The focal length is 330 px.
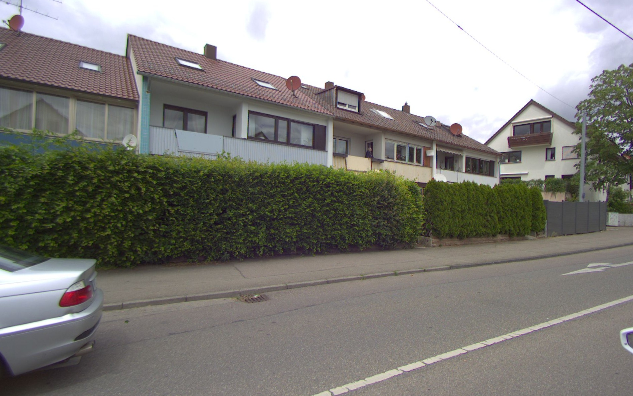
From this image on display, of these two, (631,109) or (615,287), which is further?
(631,109)

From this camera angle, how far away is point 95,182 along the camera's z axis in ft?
24.8

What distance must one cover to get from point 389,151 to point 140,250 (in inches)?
813

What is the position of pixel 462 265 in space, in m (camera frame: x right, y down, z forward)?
(4.08, 1.80, 9.17)

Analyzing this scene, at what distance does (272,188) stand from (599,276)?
8.21 meters

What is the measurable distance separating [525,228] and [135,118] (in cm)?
1841

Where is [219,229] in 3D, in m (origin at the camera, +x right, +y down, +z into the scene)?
(-2.66, 0.82, 9.03)

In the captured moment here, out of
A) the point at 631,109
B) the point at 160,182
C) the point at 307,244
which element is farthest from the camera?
the point at 631,109

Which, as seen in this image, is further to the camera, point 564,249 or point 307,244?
point 564,249

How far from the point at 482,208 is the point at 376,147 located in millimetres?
7802

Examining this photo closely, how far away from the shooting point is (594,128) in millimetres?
27491

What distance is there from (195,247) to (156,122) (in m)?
6.76

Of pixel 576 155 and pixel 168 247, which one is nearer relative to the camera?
pixel 168 247

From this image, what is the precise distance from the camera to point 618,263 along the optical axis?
30.4ft

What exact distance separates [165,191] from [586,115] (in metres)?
35.2

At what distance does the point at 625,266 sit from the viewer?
8.79 m

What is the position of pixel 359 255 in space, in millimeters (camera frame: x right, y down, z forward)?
(1277, 1626, 9708)

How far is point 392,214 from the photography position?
1139 cm

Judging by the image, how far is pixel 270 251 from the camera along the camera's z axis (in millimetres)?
9924

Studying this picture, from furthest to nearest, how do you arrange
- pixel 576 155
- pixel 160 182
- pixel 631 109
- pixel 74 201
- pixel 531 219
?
pixel 576 155, pixel 631 109, pixel 531 219, pixel 160 182, pixel 74 201

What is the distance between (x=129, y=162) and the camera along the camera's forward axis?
7.91 meters

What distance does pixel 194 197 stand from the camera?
8.64m

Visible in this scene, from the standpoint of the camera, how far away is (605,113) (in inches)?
1055
